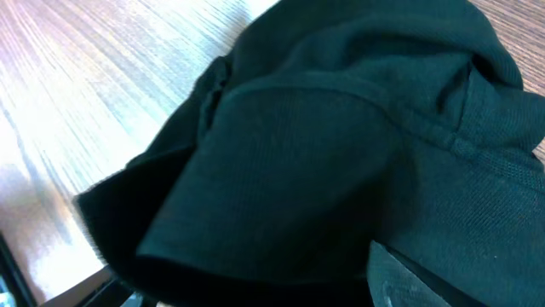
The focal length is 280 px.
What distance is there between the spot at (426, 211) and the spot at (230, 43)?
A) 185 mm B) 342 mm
A) 185 mm
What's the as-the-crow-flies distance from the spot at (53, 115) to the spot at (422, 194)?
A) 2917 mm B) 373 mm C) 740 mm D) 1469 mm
B) 373 mm
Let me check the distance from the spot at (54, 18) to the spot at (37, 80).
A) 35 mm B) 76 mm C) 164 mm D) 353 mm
B) 76 mm
